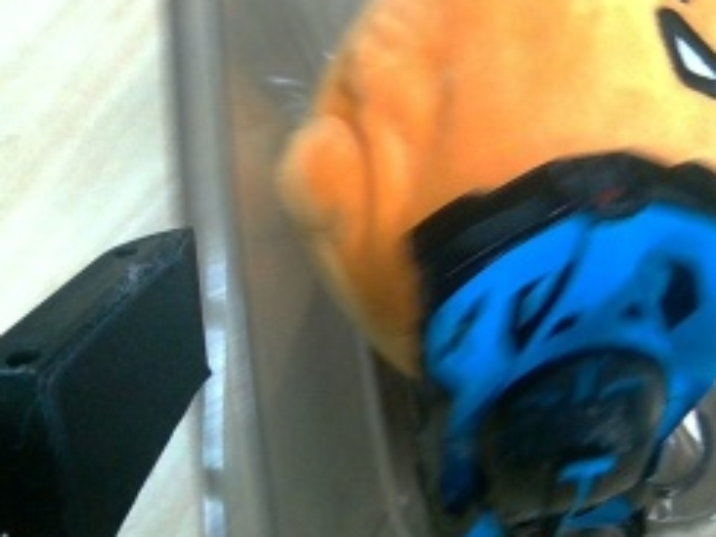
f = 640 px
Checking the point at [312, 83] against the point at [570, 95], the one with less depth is the point at [570, 95].
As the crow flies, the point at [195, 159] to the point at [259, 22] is 66 millimeters.
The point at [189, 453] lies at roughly 238 millimeters from the camera.
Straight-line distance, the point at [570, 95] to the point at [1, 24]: 258 millimeters.
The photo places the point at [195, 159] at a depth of 260 millimeters.
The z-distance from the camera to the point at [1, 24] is 283 millimeters.
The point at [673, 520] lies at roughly 215 millimeters from the camera.
